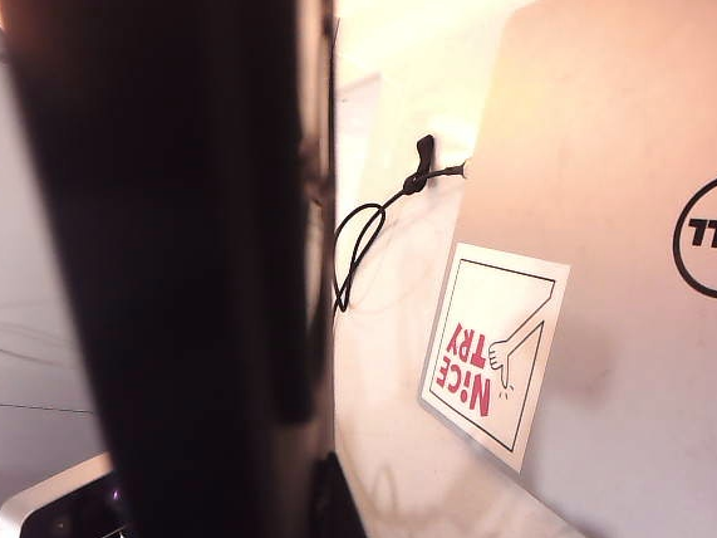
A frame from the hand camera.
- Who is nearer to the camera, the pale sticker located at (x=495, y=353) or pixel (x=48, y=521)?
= pixel (x=48, y=521)
